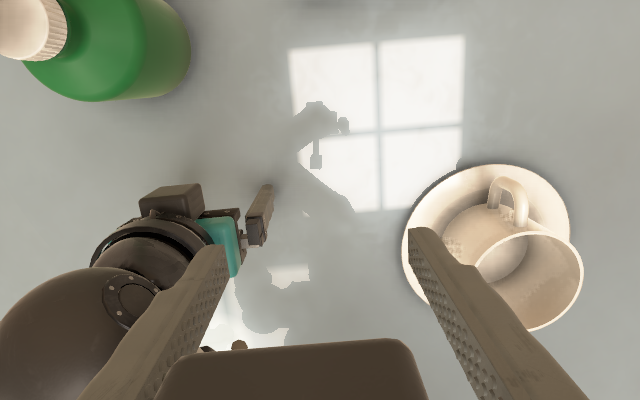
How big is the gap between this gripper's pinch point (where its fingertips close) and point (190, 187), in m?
0.130

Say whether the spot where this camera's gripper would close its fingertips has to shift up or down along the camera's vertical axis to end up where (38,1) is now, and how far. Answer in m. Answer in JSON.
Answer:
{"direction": "up", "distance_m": 0.126}

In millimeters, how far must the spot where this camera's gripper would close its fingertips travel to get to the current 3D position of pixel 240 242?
117

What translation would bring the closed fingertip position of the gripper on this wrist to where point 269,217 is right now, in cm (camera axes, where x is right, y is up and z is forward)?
(-4.3, 0.9, 15.6)

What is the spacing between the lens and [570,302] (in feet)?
1.075

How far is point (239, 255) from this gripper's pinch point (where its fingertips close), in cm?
11.0

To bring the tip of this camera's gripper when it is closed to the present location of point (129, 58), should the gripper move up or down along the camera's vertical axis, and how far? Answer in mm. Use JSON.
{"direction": "up", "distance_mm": 118}

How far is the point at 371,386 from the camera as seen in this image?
40 mm

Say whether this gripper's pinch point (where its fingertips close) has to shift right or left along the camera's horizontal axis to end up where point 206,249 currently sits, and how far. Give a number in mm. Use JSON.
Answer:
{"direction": "left", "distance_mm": 47}

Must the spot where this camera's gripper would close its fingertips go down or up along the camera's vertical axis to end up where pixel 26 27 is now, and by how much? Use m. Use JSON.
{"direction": "up", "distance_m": 0.114}

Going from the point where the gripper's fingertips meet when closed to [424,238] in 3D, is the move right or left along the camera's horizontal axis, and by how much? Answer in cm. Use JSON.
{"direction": "right", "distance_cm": 4.3}

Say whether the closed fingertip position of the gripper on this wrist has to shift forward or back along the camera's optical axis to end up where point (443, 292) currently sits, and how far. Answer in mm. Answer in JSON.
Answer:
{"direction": "back", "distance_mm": 49}

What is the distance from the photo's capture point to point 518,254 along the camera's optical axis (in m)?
0.400

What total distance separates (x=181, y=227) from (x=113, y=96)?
119 millimetres

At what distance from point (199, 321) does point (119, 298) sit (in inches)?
1.67

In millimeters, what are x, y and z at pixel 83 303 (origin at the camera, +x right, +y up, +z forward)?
(-87, -38, 137)

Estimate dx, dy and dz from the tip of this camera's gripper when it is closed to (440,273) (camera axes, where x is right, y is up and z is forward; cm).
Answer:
(4.2, -0.1, -4.3)

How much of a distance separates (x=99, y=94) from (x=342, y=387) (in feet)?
0.916

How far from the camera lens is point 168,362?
0.101 metres

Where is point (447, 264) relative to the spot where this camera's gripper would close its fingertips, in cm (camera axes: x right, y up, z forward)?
(4.5, 0.2, -3.9)
